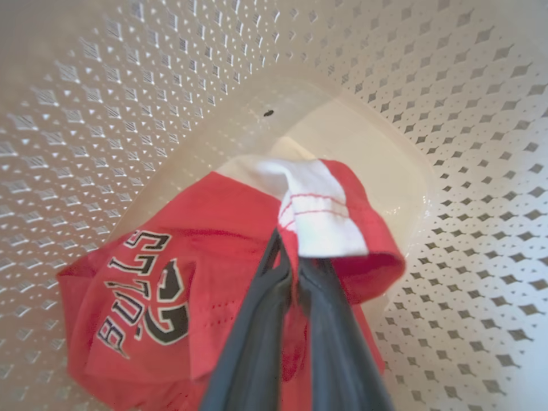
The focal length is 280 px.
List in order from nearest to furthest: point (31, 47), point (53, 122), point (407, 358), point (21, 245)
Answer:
point (31, 47) → point (53, 122) → point (21, 245) → point (407, 358)

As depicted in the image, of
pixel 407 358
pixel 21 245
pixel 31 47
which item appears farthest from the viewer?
pixel 407 358

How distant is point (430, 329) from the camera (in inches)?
6.31

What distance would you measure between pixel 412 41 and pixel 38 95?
16.9cm

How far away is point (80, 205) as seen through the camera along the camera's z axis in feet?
0.491

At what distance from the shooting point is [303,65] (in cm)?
18.6

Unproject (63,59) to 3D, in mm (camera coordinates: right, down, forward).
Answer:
(-72, -50, 99)

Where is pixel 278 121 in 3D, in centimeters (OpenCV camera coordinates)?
(0.4, -6.7, 22.0)

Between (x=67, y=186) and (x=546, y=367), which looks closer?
(x=546, y=367)

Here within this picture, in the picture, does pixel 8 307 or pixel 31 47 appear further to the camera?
pixel 8 307

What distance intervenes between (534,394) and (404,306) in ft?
0.311

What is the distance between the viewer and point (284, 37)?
16.4cm

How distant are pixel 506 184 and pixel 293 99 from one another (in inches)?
6.11

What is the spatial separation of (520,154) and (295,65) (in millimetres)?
147

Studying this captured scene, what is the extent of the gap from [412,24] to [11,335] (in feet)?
0.813

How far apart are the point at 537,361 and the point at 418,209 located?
12.7 centimetres

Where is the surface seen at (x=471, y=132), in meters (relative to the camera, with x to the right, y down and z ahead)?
(0.120, -0.045, 0.155)

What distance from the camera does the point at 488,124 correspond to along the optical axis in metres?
0.143

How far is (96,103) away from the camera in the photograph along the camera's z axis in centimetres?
12.1

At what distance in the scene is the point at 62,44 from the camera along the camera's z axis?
0.096 metres

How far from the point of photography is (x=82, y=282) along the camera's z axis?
164 millimetres

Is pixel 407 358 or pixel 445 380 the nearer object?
pixel 445 380

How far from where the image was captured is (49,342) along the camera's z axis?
159 mm
